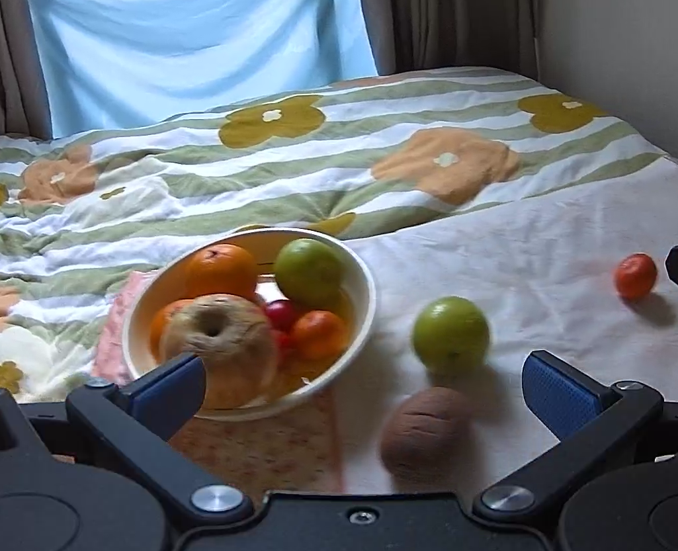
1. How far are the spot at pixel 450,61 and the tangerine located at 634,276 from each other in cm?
Around 138.1 cm
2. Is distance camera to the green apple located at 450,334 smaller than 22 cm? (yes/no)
No
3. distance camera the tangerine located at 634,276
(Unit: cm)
Around 34.4 cm
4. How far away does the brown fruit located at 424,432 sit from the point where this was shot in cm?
Around 26.3 cm
